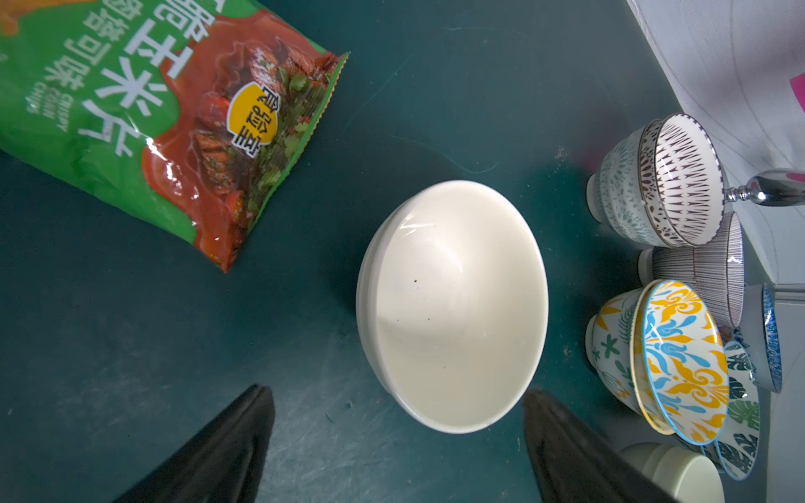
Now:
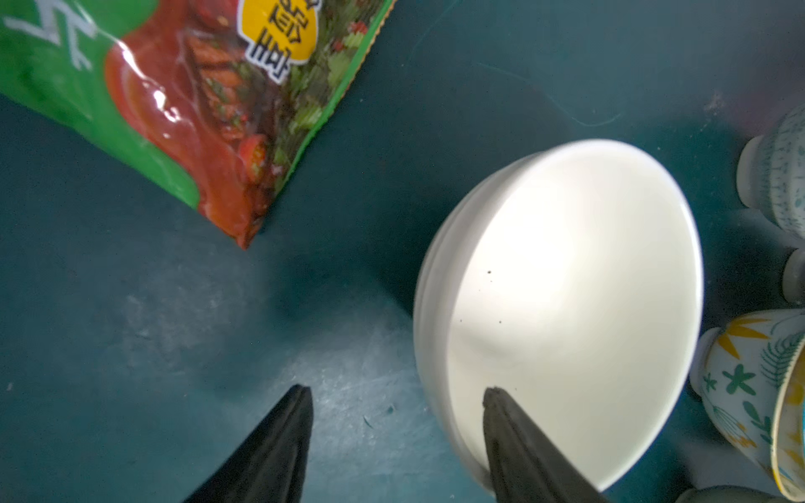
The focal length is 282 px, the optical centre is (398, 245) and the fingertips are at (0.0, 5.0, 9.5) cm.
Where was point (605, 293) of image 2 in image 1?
[495, 286]
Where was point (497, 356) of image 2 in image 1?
[430, 345]
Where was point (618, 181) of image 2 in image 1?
[477, 205]
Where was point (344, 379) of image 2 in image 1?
[307, 381]
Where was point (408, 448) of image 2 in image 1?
[366, 439]
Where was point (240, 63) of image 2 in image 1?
[228, 147]
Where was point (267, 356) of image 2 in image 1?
[241, 366]
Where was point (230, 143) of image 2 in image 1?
[220, 196]
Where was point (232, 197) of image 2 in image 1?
[220, 233]
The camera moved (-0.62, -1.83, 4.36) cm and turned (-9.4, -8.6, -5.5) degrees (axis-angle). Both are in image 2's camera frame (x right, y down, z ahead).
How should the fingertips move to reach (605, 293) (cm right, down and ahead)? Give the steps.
Same point in image 1: (495, 286)
Lens distortion: small
With the camera's turn undone = (495, 286) rotated by (9.4, 8.6, 5.5) degrees = (541, 252)
Disparity in x = 541 - 605 = -64 px
Pixels from centre = 541 - 398 = 143 px
Depth = (focal length * move right - pixels from centre * move ahead) / disparity = (282 * (-0.62) - 143 * 4.36) / (-64) = (-174.84 - 623.48) / (-64) = -798.32 / (-64) = 12.5 cm
Right of the camera = (x - centre x) * depth / focal length = (605 - 398) * 12.5 / 282 = 9.2 cm
Down from the camera = (y - centre y) * depth / focal length = (293 - 245) * 12.5 / 282 = 2.1 cm
Offset = (right, down, depth) - fingertips = (9.2, 2.1, 12.5) - (0.0, 5.0, 9.5) = (9.2, -2.9, 3.0) cm
Between the fingers? no
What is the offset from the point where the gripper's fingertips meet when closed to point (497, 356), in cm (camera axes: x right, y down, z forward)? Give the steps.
Same point in image 1: (430, 345)
Lens distortion: small
With the camera's turn undone = (430, 345) rotated by (9.4, 8.6, 5.5) degrees = (464, 302)
Disparity in y = 302 - 356 = -54 px
Pixels from centre = 302 - 245 = 57 px
Depth = (focal length * move down - pixels from centre * move ahead) / disparity = (282 * (-1.83) - 57 * 4.36) / (-54) = (-516.06 - 248.52) / (-54) = -764.58 / (-54) = 14.2 cm
Right of the camera: about 5.0 cm
Down from the camera: about 5.3 cm
Offset = (right, down, depth) - fingertips = (5.0, 5.3, 14.2) - (0.0, 5.0, 9.5) = (5.0, 0.3, 4.7) cm
Between the fingers? no
